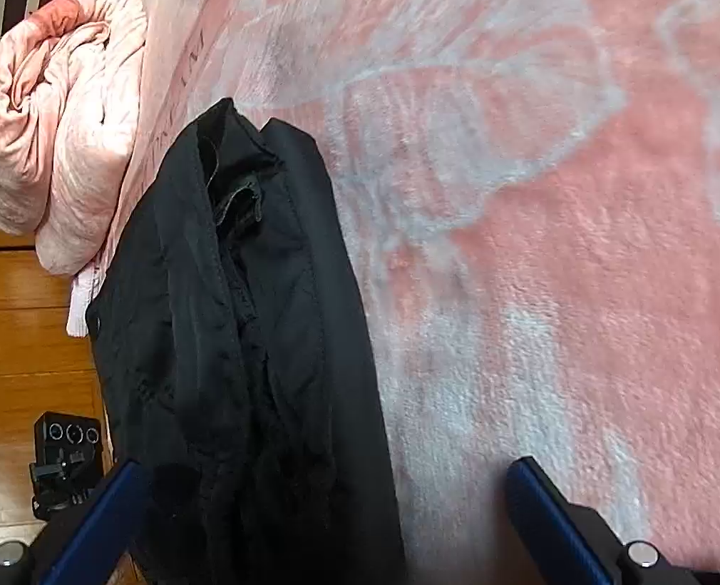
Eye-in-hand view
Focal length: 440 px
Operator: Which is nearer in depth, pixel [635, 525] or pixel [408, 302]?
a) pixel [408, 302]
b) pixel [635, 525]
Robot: b
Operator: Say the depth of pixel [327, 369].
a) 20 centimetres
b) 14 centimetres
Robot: b
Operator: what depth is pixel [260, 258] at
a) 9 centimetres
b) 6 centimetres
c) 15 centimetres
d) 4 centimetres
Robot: c
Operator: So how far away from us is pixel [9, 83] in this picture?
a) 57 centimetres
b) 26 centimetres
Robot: a
